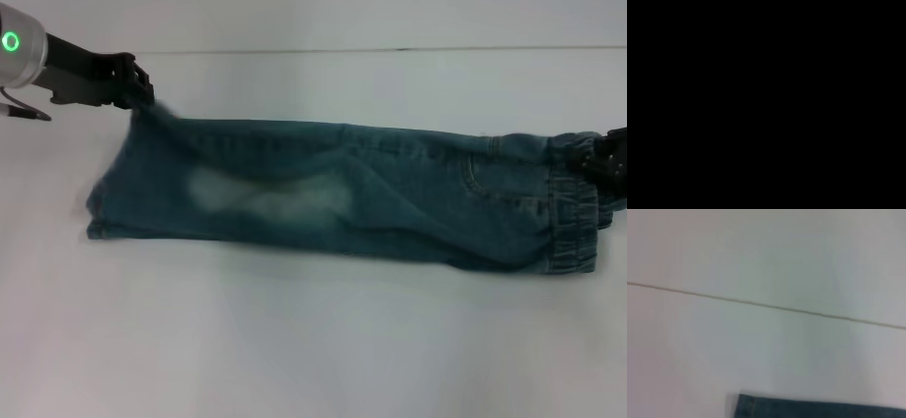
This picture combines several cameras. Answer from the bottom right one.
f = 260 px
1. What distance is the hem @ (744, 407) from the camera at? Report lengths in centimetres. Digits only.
27.7
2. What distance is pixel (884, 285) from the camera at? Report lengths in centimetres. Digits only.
48.3
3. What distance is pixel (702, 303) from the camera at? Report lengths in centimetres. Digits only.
32.1
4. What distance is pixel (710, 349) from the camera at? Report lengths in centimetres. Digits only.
29.5
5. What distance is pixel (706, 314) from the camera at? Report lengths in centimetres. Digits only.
31.6
